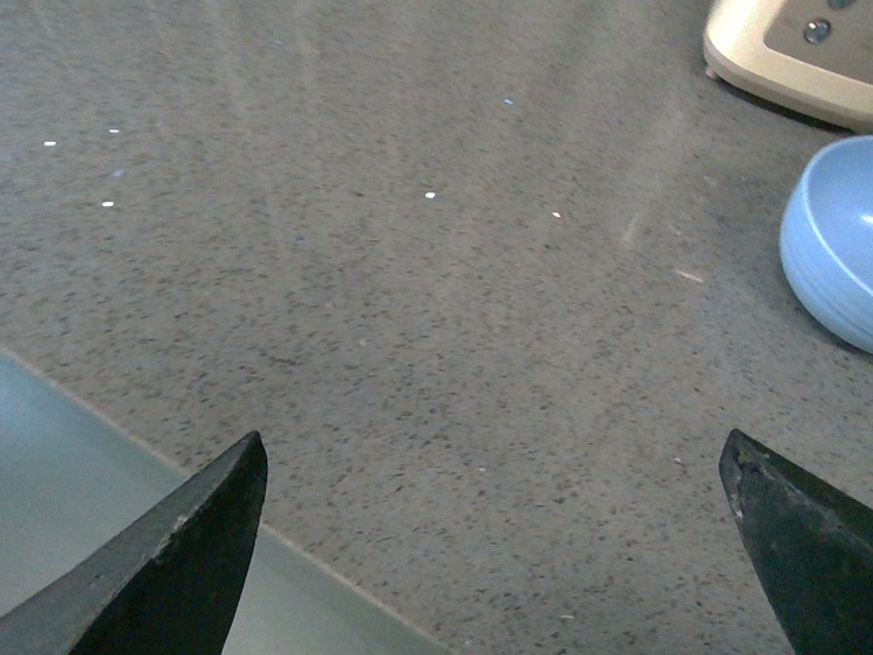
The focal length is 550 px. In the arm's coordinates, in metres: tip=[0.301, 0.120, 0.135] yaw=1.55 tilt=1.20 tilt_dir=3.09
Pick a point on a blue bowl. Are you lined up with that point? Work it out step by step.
Blue bowl: pixel (810, 238)
Spot straight below the gripper: (422, 614)
Offset right in the picture: about 0.177 m
Offset up in the picture: about 0.153 m
Picture right, in the arm's axes = (cos(yaw), sin(yaw)) = (cos(1.55), sin(1.55)) = (0.021, 1.000)
Picture up, in the arm's axes = (-sin(yaw), cos(yaw)) = (-1.000, 0.021)
Move = offset right * picture right + offset up * picture up = 0.177 * (0.021, 1.000) + 0.153 * (-1.000, 0.021) = (-0.149, 0.180) m
New position = tip + move = (0.301, 0.120) + (-0.149, 0.180) = (0.152, 0.300) m
Length of the move = sqrt((-0.149)^2 + 0.180^2) = 0.234 m
Lined up (within 0.02 m)? 0.234 >= 0.02, so no
